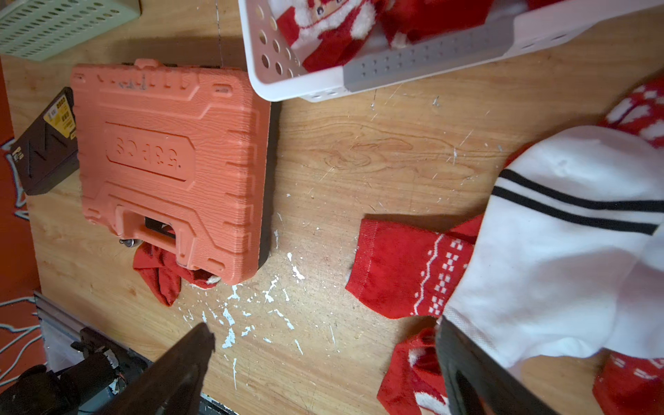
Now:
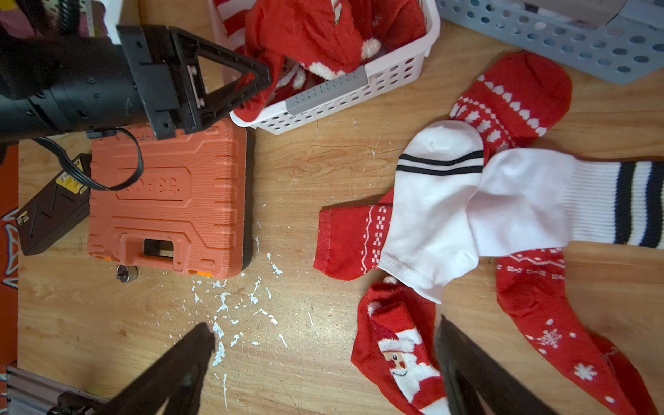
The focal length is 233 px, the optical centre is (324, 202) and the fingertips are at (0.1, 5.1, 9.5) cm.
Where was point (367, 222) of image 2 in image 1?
[430, 256]
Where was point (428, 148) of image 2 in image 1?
[554, 169]
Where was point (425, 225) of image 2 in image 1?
[525, 288]
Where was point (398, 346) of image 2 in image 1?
[442, 410]
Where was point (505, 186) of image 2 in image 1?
out of view
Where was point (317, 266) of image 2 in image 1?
[350, 289]
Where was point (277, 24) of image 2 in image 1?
out of view
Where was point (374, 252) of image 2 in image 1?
[434, 300]
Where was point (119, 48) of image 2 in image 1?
out of view
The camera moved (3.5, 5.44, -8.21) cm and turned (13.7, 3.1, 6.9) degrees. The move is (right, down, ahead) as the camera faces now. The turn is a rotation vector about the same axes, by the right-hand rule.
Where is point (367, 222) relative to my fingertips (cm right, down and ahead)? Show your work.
Same point in image 1: (430, 256)
Lens distortion: small
Without the rotation = (430, 256) rotated by (-13.7, -3.1, -6.9) degrees = (432, 303)
Shift in y = 303 − 222 = 81 px
Pixels from centre = 303 − 202 = 101 px
Depth = (focal length × move down − pixels from centre × move ahead) ÷ shift = (233 × 5.44 − 101 × (-8.21)) ÷ 81 = (1267.52 − (-829.21)) ÷ 81 = 2096.73 ÷ 81 = 25.9 cm
Right of the camera = (x − centre x) × depth ÷ focal length = (367 − 324) × 25.9 ÷ 233 = 4.8 cm
Down from the camera = (y − centre y) × depth ÷ focal length = (222 − 202) × 25.9 ÷ 233 = 2.2 cm
Offset = (right, down, depth) − fingertips = (4.8, 2.2, 25.9) − (0.1, 5.1, 9.5) = (4.7, -2.9, 16.4) cm
Between the fingers? no
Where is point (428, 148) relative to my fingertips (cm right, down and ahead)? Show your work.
Same point in image 1: (554, 169)
Lens distortion: small
Without the rotation = (554, 169) rotated by (-13.7, -3.1, -6.9) degrees = (525, 200)
Shift in x = 525 − 428 = 97 px
Pixels from centre = 525 − 324 = 201 px
Depth = (focal length × move right − pixels from centre × move ahead) ÷ shift = (233 × 3.5 − 201 × (-8.21)) ÷ 97 = (815.5 − (-1650.21)) ÷ 97 = 2465.71 ÷ 97 = 25.4 cm
Right of the camera ≈ 11.4 cm
Down from the camera ≈ -5.5 cm
Offset = (right, down, depth) − fingertips = (11.4, -5.5, 25.4) − (0.1, 5.1, 9.5) = (11.3, -10.6, 15.9) cm
Between the fingers? no
